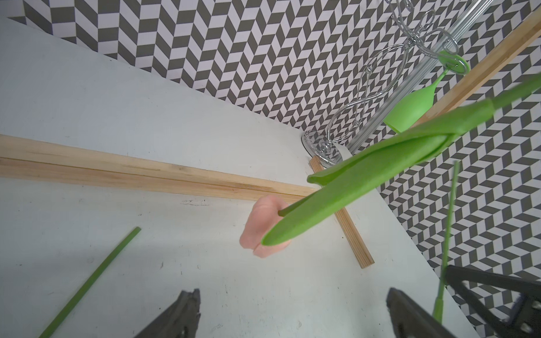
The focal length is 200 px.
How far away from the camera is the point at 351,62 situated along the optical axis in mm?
537

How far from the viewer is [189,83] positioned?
0.450 m

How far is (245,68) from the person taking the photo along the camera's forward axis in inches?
18.27

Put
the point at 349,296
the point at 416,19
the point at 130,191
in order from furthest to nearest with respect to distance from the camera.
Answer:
the point at 416,19
the point at 349,296
the point at 130,191

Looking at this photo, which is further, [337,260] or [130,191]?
[337,260]

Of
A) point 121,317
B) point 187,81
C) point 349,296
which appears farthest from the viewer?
point 187,81

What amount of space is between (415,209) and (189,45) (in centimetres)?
72.1

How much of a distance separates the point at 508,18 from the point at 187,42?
774mm

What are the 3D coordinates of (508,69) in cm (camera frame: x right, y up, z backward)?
(59.5, 23.5, -47.2)

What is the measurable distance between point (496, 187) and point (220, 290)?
0.675 meters

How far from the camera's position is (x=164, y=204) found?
0.243m

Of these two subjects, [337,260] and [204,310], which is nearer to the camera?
[204,310]

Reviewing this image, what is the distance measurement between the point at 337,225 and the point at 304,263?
0.145m

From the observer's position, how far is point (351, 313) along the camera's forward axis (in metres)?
0.270

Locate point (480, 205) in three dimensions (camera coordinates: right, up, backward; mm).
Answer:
(549, -88, -473)

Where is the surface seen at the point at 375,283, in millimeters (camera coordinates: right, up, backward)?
(197, -200, -341)

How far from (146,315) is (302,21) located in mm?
518

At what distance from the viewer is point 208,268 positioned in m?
0.219

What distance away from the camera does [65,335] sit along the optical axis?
0.141 metres

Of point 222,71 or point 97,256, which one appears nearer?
point 97,256

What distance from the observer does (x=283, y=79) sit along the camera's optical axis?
0.511 meters

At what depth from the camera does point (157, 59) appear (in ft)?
1.329

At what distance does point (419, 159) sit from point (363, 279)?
1.056 ft
